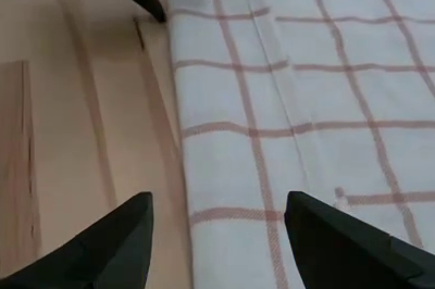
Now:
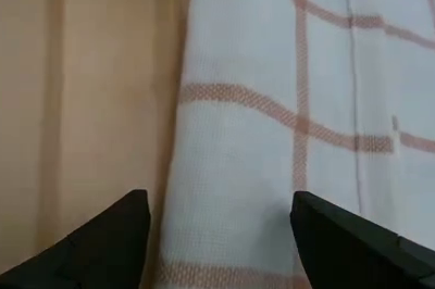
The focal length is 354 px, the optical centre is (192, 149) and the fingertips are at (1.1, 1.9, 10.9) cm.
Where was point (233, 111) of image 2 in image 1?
[219, 224]
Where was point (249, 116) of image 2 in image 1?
[231, 224]
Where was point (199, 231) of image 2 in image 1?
out of view
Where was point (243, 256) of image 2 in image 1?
out of view
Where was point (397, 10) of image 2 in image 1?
[327, 107]
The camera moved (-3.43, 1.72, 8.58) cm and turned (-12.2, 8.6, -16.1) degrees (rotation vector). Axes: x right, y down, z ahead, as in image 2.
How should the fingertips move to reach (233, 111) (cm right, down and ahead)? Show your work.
Match in image 1: (219, 224)
Lens distortion: small
Without the rotation = (219, 224) rotated by (12.2, -8.6, 16.1) degrees = (155, 146)
Disparity in x = 155 - 233 = -78 px
Pixels from centre = 155 - 192 = -37 px
Depth = (focal length · move right - pixels from centre · move ahead) / disparity = (354 · (-3.43) - (-37) · 8.58) / (-78) = (-1214.22 - (-317.46)) / (-78) = -896.76 / (-78) = 11.5 cm
Right of the camera = (x - centre x) · depth / focal length = (233 - 192) · 11.5 / 354 = 1.3 cm
Down from the camera = (y - centre y) · depth / focal length = (111 - 149) · 11.5 / 354 = -1.2 cm
Offset = (right, down, depth) - fingertips = (1.3, -1.2, 11.5) - (1.1, 1.9, 10.9) = (0.2, -3.1, 0.6) cm
Is that point where the fingertips would close? no
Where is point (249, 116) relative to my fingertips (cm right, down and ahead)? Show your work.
Match in image 1: (231, 224)
Lens distortion: small
Without the rotation = (231, 224) rotated by (12.2, -8.6, 16.1) degrees = (167, 149)
Disparity in x = 167 - 249 = -82 px
Pixels from centre = 167 - 192 = -25 px
Depth = (focal length · move right - pixels from centre · move ahead) / disparity = (354 · (-3.43) - (-25) · 8.58) / (-82) = (-1214.22 - (-214.5)) / (-82) = -999.72 / (-82) = 12.2 cm
Right of the camera = (x - centre x) · depth / focal length = (249 - 192) · 12.2 / 354 = 2.0 cm
Down from the camera = (y - centre y) · depth / focal length = (116 - 149) · 12.2 / 354 = -1.1 cm
Offset = (right, down, depth) - fingertips = (2.0, -1.1, 12.2) - (1.1, 1.9, 10.9) = (0.9, -3.0, 1.3) cm
Is that point where the fingertips would close? no
